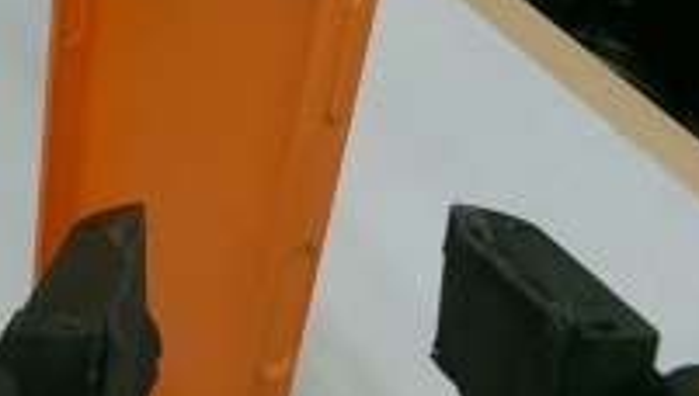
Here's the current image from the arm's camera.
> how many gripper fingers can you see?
there are two gripper fingers in view.
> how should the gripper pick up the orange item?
pinch it gently by its side edge
> Looking at this photo, what's the depth of the case at pixel column 210, row 151 (m)? Number only.
0.143
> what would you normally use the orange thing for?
protecting a phone
> What depth does the camera see pixel column 422, row 324 at (m)? Number only.
0.299
> As seen in the photo, which lies farther from the camera: pixel column 530, row 19 or pixel column 53, row 352?
pixel column 530, row 19
> How far does the camera sit from pixel column 426, row 356 (m)? Number only.
0.288
